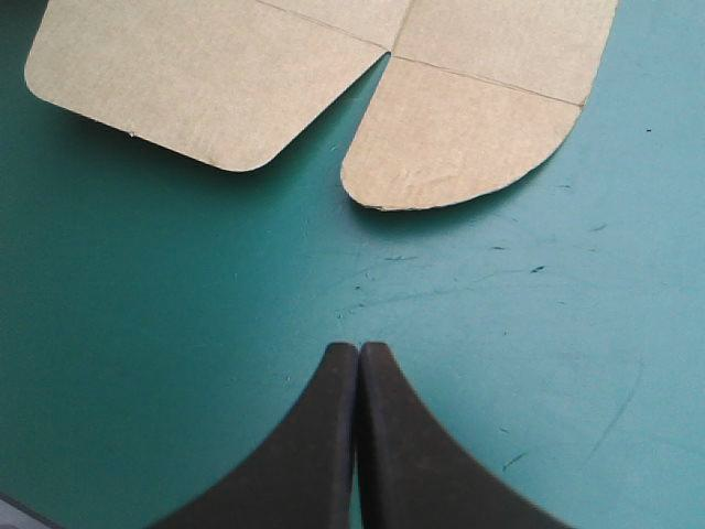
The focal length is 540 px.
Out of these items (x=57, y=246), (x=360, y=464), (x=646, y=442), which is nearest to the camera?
(x=360, y=464)

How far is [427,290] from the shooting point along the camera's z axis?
9.63 inches

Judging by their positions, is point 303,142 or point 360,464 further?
point 303,142

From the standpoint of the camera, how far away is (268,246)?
26.1 centimetres

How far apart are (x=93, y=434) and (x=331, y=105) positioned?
19.1cm

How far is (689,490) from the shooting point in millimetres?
210

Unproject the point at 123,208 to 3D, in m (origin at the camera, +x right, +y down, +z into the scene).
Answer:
(-0.115, -0.015, 0.277)

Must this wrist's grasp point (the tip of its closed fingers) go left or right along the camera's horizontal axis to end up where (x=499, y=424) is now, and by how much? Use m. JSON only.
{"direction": "right", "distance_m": 0.060}

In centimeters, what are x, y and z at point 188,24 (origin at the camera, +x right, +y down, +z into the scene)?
(-8.6, -11.4, 29.2)

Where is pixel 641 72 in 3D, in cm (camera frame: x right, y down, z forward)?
(13.7, -7.9, 26.0)

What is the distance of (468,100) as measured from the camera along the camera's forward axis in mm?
262

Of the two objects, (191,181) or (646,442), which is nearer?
(646,442)

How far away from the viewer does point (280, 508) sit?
2.44 inches

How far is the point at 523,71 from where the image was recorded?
0.263 metres

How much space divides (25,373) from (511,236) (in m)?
0.235

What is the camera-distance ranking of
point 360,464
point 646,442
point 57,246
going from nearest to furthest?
point 360,464
point 646,442
point 57,246

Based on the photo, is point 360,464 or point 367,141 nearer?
point 360,464

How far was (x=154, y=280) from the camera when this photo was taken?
264mm

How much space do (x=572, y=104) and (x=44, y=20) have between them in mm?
271

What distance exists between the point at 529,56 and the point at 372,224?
0.111 meters

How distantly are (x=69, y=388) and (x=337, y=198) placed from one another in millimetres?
152

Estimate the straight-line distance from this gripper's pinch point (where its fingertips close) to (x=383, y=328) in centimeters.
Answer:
12.1

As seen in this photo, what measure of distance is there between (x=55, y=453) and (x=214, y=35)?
0.216 meters

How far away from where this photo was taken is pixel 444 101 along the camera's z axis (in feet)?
0.863

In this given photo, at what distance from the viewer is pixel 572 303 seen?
235 millimetres

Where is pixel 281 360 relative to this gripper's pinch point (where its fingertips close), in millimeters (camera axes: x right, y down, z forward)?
(-33, 23, 122)

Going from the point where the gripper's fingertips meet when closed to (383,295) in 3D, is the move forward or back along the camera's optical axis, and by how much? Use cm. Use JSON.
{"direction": "forward", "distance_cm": 12.4}
